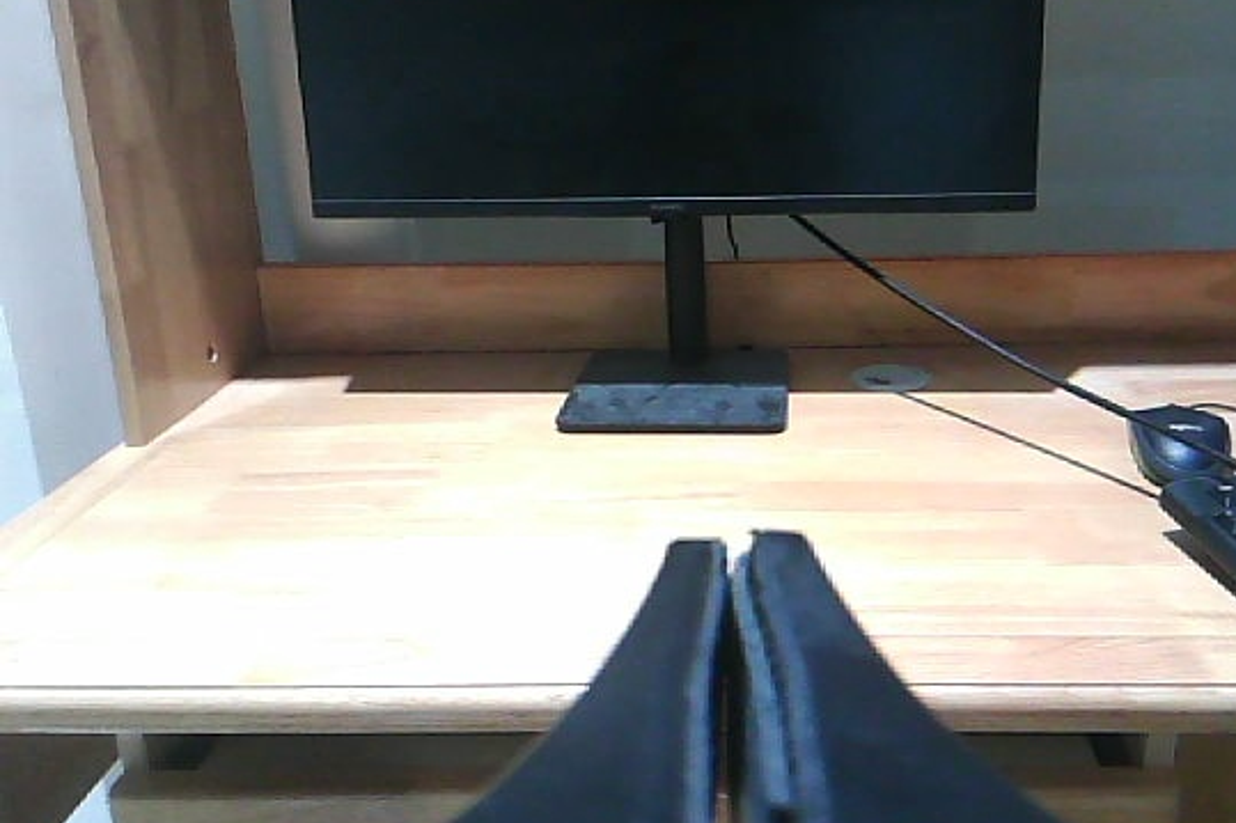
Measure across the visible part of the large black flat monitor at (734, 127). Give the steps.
Physical size ≈ 52.1 cm
Endpoints: (306, 127), (1037, 127)
Size in the image = 1037 − 306 = 731 px
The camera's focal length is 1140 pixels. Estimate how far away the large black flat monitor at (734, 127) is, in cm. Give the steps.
Distance = focal length × physical size ÷ size in the image = 1140 × 52.1 ÷ 731 = 81.3 cm
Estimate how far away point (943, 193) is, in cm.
82.3
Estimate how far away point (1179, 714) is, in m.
0.527
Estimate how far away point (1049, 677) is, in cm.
53.8
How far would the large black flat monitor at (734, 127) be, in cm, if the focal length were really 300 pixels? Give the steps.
Distance = focal length × physical size ÷ size in the image = 300 × 52.1 ÷ 731 = 21.4 cm
